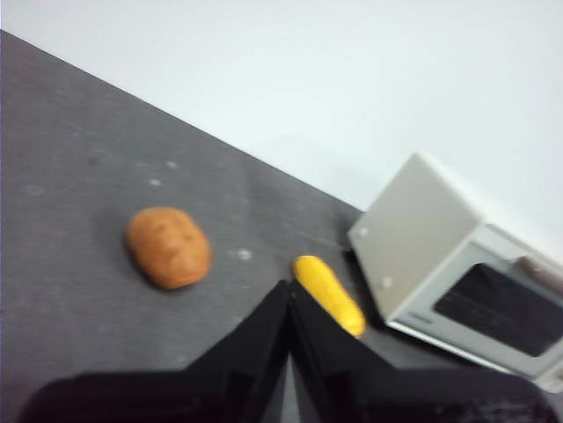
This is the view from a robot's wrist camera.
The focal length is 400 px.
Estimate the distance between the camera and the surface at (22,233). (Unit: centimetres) 33.2
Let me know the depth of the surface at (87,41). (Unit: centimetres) 64.5
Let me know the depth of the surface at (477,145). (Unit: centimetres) 86.5
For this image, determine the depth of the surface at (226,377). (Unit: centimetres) 5.7
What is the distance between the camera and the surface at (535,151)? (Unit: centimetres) 89.3
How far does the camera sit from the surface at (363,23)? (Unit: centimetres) 69.9
